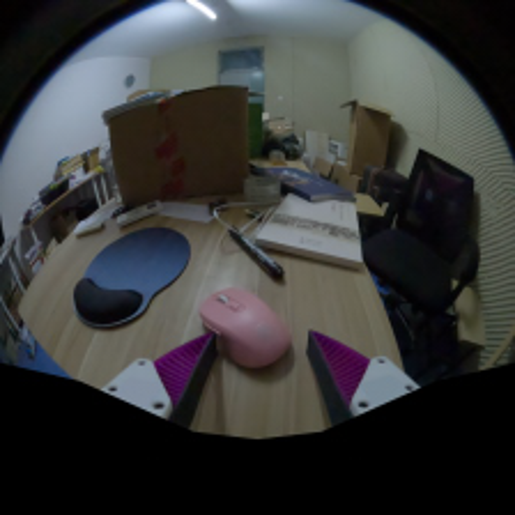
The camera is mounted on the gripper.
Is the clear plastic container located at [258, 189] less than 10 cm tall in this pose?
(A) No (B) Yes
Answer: B
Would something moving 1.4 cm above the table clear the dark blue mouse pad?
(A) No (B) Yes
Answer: A
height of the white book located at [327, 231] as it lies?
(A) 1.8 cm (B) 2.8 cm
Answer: A
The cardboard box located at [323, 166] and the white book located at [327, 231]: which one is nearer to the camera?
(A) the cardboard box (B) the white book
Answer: B
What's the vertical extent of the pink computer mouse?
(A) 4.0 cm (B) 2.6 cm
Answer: A
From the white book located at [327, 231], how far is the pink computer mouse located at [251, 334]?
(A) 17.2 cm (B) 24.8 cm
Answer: B
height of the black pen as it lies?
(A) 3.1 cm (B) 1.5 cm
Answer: B
